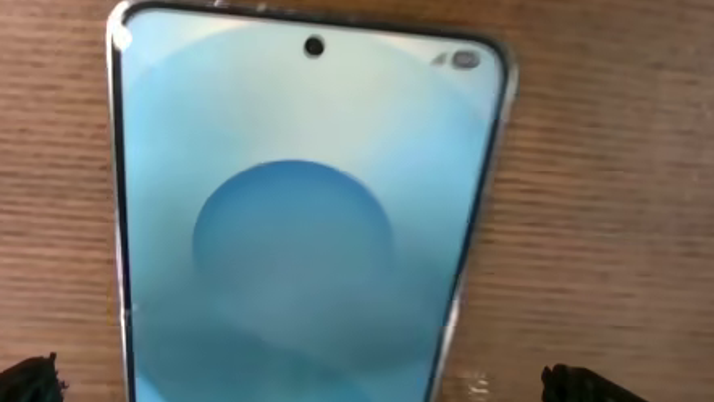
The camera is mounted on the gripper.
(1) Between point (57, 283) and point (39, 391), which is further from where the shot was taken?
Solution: The farther one is point (57, 283).
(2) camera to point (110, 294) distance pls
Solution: Its depth is about 11.5cm.
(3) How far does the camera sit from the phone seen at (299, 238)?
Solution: Roughly 10.7cm.
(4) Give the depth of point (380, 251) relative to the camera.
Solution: 11.1cm, roughly.
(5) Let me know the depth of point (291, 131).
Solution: The depth is 9.8cm.
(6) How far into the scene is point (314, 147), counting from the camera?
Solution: It's roughly 10.0cm from the lens.
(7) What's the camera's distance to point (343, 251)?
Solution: Estimated at 11.0cm.
